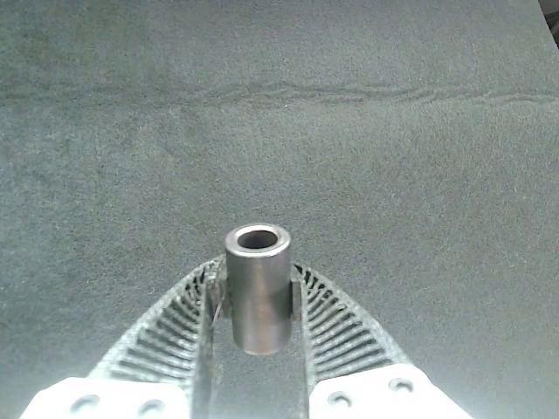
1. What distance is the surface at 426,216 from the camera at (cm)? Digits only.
29.0
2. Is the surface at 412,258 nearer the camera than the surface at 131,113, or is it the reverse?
surface at 131,113
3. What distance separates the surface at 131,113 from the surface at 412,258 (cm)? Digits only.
20.4
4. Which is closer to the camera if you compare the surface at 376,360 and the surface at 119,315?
surface at 376,360
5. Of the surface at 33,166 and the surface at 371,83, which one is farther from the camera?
surface at 371,83
